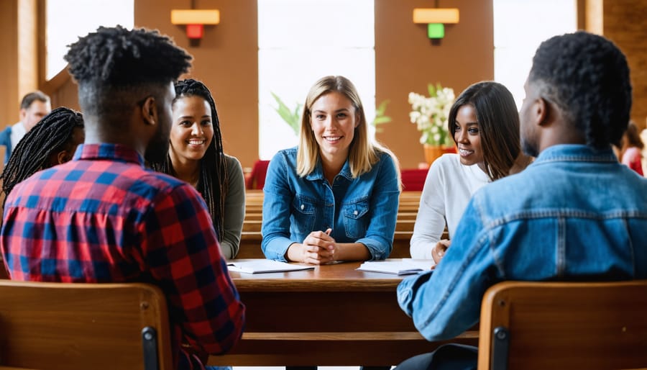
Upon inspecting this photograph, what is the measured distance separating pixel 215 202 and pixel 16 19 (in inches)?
245

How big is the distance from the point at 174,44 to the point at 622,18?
23.0 feet

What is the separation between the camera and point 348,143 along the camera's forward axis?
2.31 metres

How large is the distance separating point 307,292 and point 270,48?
6.40m

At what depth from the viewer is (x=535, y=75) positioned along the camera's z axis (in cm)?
111

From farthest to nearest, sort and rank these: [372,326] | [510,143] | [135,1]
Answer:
[135,1]
[510,143]
[372,326]

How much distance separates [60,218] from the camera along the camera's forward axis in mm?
1063

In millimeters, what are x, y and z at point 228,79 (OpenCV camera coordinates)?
(-1145, -1266, 7562)

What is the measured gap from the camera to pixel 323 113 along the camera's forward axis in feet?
7.57

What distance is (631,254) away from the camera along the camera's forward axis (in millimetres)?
1021

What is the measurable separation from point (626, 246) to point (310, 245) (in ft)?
3.20

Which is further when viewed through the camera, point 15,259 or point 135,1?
point 135,1

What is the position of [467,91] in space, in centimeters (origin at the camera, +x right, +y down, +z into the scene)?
(50, -32, 217)

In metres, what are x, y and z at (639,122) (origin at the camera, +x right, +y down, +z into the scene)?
(3.54, -0.70, 7.05)

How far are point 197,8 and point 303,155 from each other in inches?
227

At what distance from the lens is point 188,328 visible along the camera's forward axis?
1088 millimetres

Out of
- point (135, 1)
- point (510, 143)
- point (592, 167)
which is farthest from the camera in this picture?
point (135, 1)

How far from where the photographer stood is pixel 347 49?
7547mm

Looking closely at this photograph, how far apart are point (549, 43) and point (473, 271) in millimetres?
422

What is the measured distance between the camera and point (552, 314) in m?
0.93

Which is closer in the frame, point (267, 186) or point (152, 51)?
point (152, 51)

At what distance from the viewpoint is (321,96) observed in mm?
2328

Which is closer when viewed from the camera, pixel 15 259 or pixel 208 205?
pixel 15 259
